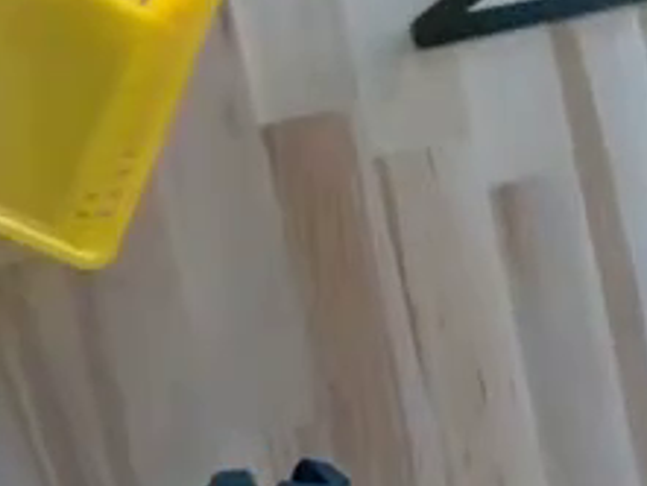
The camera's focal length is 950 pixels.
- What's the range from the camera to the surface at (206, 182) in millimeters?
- 371 millimetres
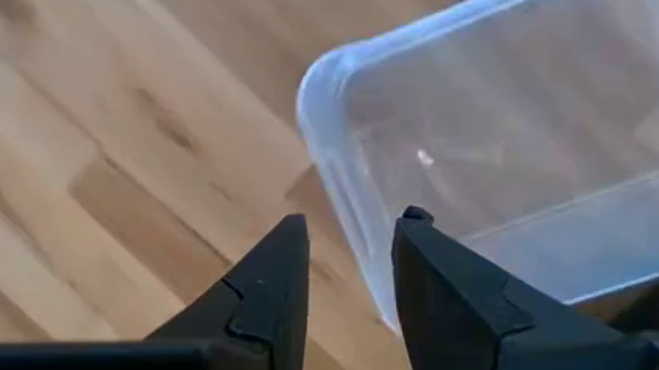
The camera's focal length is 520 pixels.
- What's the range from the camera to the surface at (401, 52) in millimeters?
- 292 millimetres
